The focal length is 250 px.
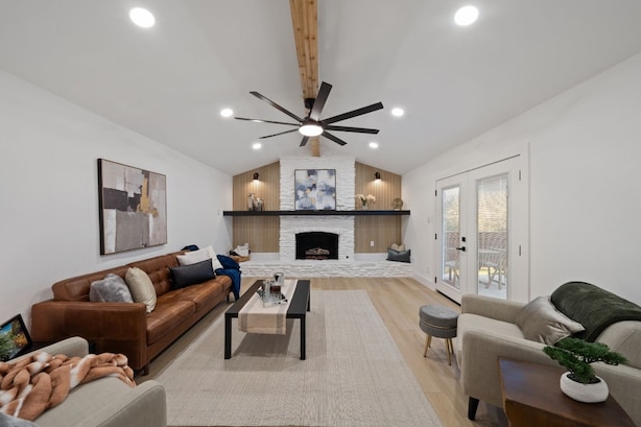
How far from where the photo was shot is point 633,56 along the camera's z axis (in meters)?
1.83

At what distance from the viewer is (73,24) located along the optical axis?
1.67 metres

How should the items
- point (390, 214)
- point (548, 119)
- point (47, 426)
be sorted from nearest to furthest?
point (47, 426) → point (548, 119) → point (390, 214)

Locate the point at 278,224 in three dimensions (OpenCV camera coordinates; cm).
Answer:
(-113, 31, 653)

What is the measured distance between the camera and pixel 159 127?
3.28 m

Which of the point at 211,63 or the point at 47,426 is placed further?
the point at 211,63

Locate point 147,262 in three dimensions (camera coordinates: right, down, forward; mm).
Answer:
(-2163, 616, 3056)

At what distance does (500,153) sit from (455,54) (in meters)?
1.51

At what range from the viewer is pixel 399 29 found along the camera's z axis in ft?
6.64

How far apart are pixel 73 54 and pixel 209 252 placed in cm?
282

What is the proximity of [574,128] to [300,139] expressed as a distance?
13.8 feet

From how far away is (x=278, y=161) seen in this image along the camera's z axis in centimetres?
654

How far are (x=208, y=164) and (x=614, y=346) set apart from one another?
19.2ft

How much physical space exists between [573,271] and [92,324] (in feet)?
13.6

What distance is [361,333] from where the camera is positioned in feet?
9.60

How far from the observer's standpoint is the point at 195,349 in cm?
256

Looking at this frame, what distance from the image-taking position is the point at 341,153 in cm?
631

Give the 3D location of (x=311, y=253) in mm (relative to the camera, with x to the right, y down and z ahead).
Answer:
(-246, 1042, 6490)

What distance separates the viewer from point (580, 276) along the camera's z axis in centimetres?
217

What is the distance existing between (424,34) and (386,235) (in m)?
5.07

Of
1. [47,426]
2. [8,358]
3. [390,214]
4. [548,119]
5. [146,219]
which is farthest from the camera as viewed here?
[390,214]

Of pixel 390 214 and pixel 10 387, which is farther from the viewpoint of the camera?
pixel 390 214
